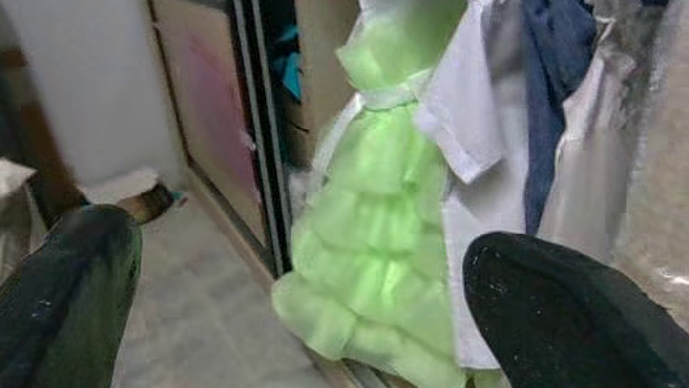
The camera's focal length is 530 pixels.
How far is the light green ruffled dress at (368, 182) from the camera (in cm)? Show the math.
Actual span ≈ 53.1 cm
Endpoints: (367, 14), (370, 364)
Span in the image = √((370 - 367)² + (364 - 14)²) = 350 px
Depth = focal length × actual span / span in the image = 530 × 53.1 / 350 = 80.4 cm
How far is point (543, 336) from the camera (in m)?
0.08
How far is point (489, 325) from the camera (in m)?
0.10
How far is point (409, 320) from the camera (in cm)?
76.1
